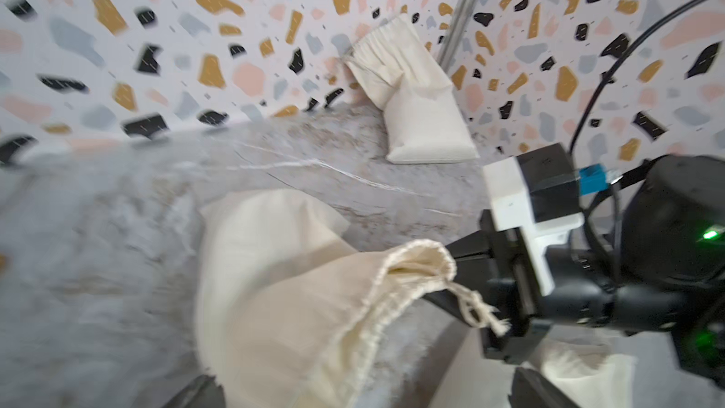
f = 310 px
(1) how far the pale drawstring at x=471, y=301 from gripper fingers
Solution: 13.5 centimetres
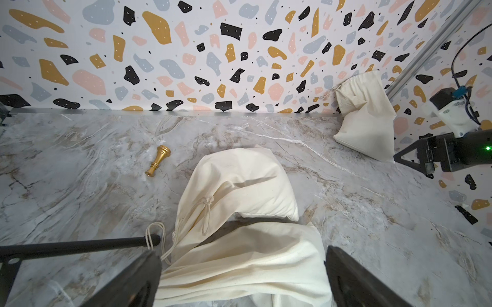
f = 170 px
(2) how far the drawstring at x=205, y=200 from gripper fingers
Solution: 19.2 centimetres
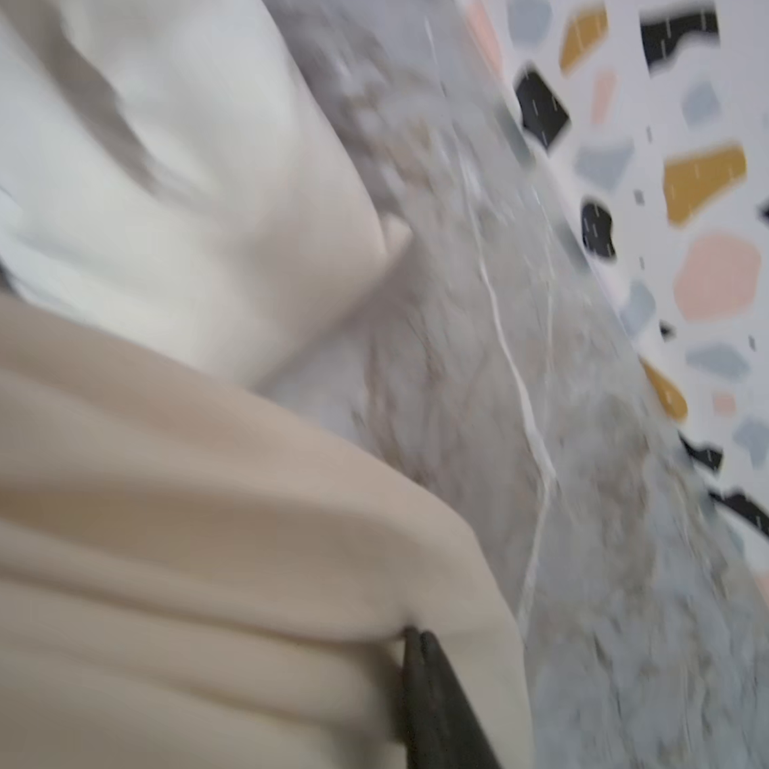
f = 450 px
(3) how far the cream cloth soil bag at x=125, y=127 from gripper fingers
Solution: 16.6 centimetres
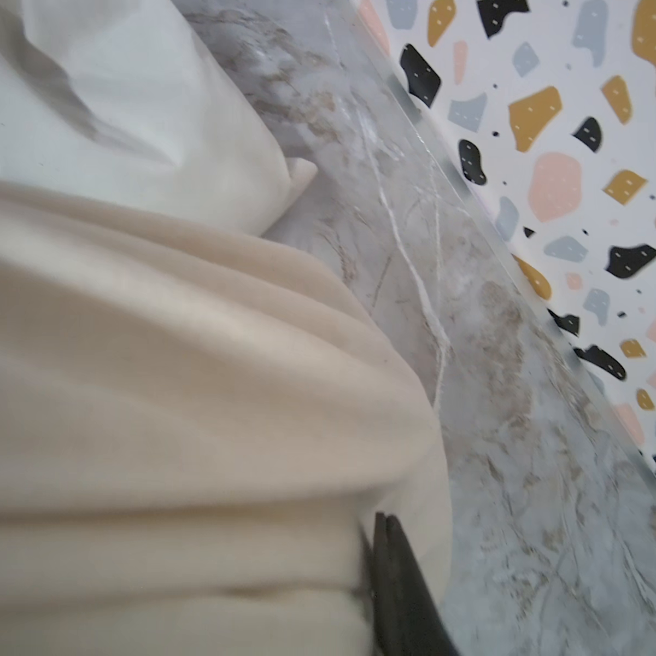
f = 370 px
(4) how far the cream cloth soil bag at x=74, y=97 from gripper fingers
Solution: 21.2 centimetres
